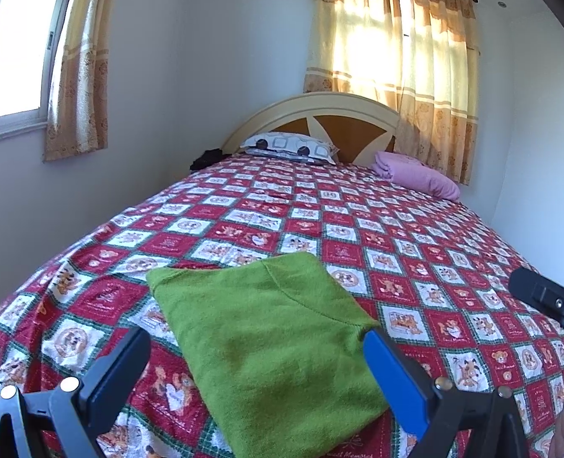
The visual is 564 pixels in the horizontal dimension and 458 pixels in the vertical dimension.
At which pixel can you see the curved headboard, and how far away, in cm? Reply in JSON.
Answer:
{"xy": [317, 115], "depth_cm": 177.4}

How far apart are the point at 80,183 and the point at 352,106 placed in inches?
72.13

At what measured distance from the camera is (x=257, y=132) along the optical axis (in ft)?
6.116

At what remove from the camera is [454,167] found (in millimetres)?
1707

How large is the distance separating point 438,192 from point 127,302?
1641 mm

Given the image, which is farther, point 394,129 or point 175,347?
point 394,129

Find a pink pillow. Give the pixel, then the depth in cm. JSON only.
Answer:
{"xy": [415, 176], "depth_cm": 138.2}

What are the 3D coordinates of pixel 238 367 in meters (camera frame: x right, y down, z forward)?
(-0.037, 0.125, 0.205)

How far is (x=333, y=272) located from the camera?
1.401ft

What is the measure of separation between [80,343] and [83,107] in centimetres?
112.5

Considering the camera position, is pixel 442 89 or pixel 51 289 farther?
pixel 442 89

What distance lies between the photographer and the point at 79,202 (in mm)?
1020

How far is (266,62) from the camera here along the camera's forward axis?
1713mm

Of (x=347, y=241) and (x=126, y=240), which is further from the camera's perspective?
(x=347, y=241)

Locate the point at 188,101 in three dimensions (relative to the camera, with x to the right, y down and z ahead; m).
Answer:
(-0.742, -1.082, 1.847)

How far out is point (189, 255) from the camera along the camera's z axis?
16.63 inches

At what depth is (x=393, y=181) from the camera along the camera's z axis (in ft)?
4.610

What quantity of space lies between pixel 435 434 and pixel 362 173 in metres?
1.614

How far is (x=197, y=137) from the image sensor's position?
1.941 m

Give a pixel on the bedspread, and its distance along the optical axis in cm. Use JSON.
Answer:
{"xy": [409, 238], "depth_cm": 63.6}
